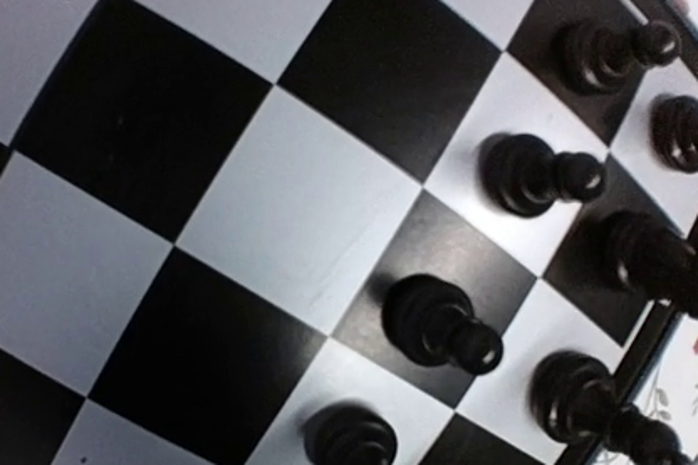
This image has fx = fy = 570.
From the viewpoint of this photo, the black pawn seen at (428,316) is 10 centimetres away.
